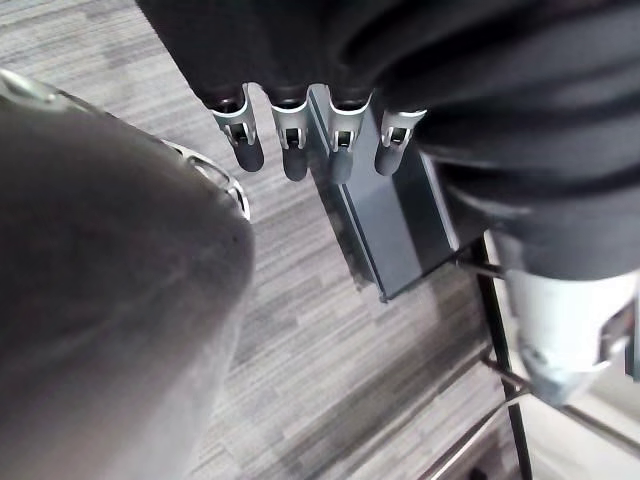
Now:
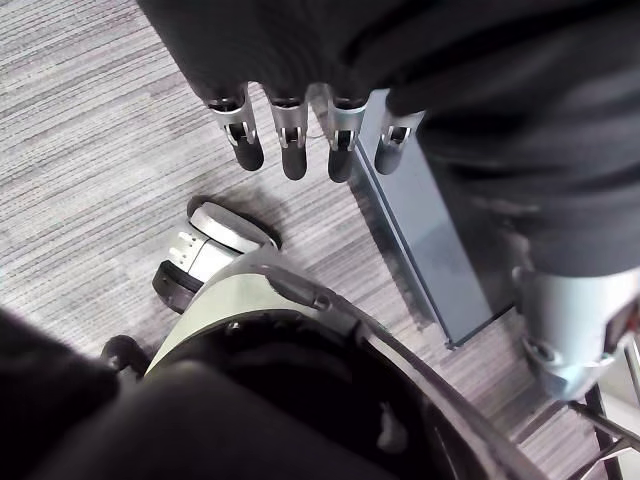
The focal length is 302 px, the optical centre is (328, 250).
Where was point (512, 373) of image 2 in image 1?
[436, 331]
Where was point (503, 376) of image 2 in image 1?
[429, 334]
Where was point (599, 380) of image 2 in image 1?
[507, 341]
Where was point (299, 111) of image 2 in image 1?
on the gripper
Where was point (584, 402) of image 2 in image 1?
[494, 360]
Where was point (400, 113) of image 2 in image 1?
on the gripper
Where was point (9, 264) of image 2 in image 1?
out of view
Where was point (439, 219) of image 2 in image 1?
[382, 182]
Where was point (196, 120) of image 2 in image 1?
[138, 51]
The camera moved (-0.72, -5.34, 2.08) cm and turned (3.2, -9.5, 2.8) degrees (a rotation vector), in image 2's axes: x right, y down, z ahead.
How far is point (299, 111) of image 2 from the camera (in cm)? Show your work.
Same point in image 1: it moves with the camera, so can't triangulate
Depth by eye ~ 12.5 cm
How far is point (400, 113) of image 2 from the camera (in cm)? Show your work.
Same point in image 1: it moves with the camera, so can't triangulate
Depth by eye ~ 7.5 cm
